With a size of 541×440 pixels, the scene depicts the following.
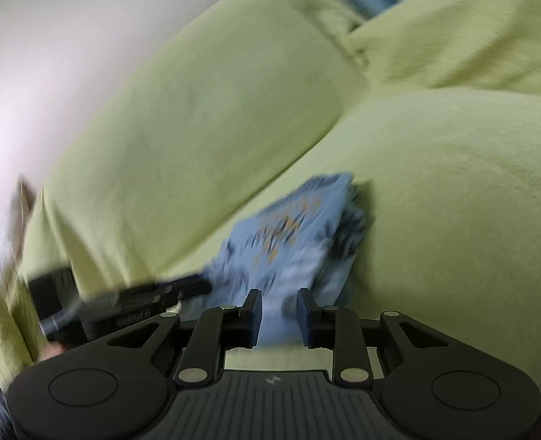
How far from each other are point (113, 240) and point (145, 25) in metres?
0.596

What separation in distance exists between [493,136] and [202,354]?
0.953ft

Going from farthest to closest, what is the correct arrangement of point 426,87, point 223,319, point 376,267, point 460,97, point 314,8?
point 314,8 > point 426,87 > point 460,97 > point 376,267 > point 223,319

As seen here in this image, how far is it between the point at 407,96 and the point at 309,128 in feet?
0.763

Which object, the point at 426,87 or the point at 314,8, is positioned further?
the point at 314,8

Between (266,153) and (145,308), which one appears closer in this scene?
(145,308)

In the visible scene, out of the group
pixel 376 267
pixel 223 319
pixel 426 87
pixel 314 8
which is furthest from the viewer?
pixel 314 8

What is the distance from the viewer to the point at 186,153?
54.1 cm

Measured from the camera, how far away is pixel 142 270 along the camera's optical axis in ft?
2.025

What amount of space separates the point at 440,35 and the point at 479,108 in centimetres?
15.5

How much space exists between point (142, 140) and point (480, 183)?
1.889 feet

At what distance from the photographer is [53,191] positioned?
52.3 centimetres

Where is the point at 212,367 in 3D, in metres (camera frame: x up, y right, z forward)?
(-0.035, -0.014, 0.059)

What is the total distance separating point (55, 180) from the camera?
51.9 cm

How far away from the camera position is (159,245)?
594 mm

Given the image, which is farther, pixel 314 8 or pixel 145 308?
pixel 314 8

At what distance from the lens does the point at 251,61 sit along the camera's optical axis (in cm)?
52.2

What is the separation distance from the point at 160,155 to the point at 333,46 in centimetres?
45.3

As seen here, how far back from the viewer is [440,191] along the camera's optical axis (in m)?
0.202

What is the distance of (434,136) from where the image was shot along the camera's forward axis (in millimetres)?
261

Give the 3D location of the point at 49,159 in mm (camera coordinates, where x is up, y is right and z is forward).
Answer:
(192, -662, 611)

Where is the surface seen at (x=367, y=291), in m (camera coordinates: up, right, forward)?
(-0.054, 0.073, 0.193)

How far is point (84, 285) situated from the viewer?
0.610 meters
